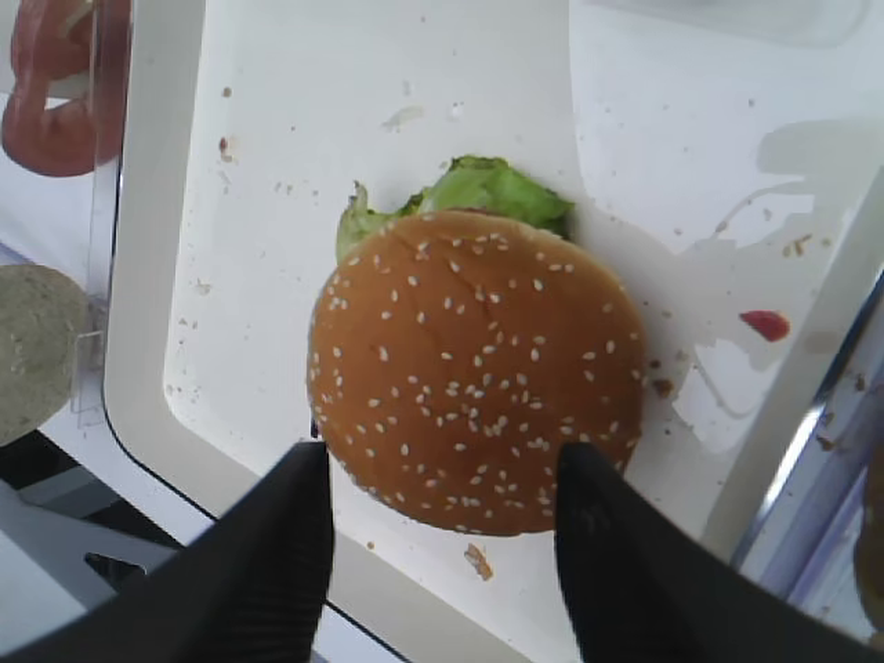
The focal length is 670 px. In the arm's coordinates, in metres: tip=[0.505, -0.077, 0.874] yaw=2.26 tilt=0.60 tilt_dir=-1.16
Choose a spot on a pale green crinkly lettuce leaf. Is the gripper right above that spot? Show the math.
Pale green crinkly lettuce leaf: at (470, 187)
Going straight down, the gripper lands at: (551, 417)
Offset right in the image ≈ -0.044 m
Offset up in the image ≈ 0.050 m
Image right, in the arm's axes = (cos(yaw), sin(yaw)) = (cos(2.26), sin(2.26)) = (-0.636, 0.772)
Image up, in the arm's axes = (-sin(yaw), cos(yaw)) = (-0.772, -0.636)
Move = offset right × image right + offset up × image up = -0.044 × (-0.636, 0.772) + 0.050 × (-0.772, -0.636) = (-0.011, -0.066) m
Target = tip + move = (0.505, -0.077) + (-0.011, -0.066) = (0.494, -0.143) m
Length of the move = √((-0.011)² + (-0.066)²) = 0.067 m
Lined up (within 0.02 m)? 0.067 ≥ 0.02, so no
